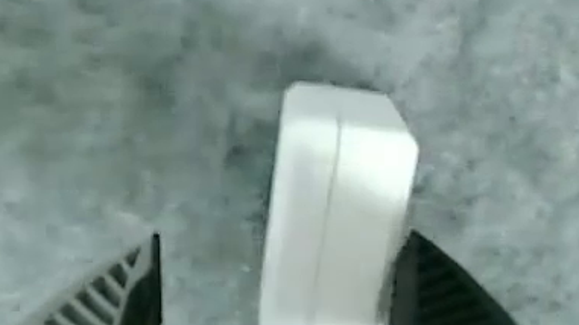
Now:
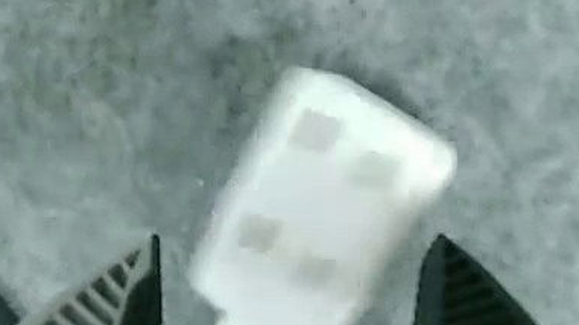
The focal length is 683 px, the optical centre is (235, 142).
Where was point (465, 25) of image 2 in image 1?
[496, 83]
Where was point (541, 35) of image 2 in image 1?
[573, 84]
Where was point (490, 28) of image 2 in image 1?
[521, 83]
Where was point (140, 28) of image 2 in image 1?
[162, 129]
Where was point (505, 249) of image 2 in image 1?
[556, 290]
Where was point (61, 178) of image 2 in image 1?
hidden
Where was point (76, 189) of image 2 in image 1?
hidden
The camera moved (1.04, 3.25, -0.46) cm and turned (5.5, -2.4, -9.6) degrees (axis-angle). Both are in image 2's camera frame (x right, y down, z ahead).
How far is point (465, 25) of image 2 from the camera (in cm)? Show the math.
Same point in image 1: (496, 83)
Lens distortion: small
Corrected for the turn = (496, 83) rotated by (-5.5, 2.4, 9.6) degrees = (530, 195)
Disparity in y = 195 - 25 = 170 px
Pixels from centre = 195 - 142 = 53 px
Depth = (focal length * move down - pixels from centre * move ahead) / disparity = (683 * 3.25 - 53 * (-0.46)) / 170 = (2219.75 - (-24.38)) / 170 = 2244.13 / 170 = 13.2 cm
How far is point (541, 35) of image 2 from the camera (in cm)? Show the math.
Same point in image 1: (573, 84)
Lens distortion: small
Corrected for the turn = (573, 84) rotated by (-5.5, 2.4, 9.6) degrees = (609, 210)
Disparity in y = 210 - 35 = 175 px
Pixels from centre = 210 - 142 = 68 px
Depth = (focal length * move down - pixels from centre * move ahead) / disparity = (683 * 3.25 - 68 * (-0.46)) / 175 = (2219.75 - (-31.28)) / 175 = 2251.03 / 175 = 12.9 cm
